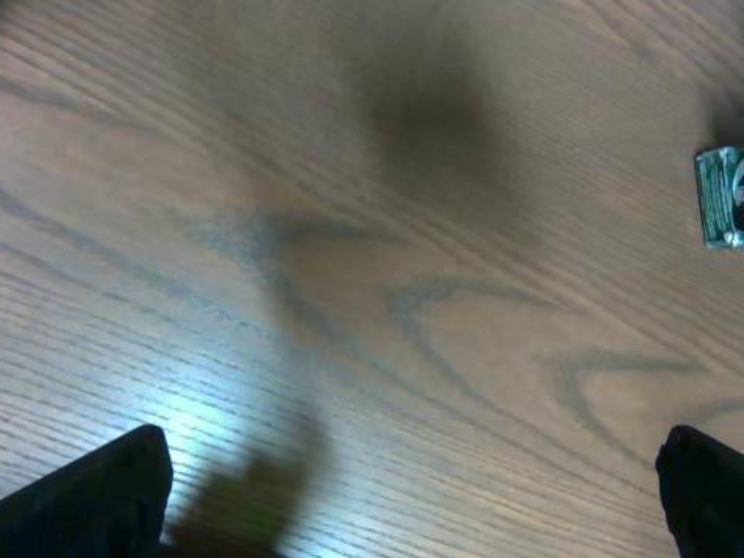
In the left-right direction, the green packet is displaced from the claw by 21 cm right.
Depth-wise, along the approach, the green packet lies in front of the fingers by 25 cm.
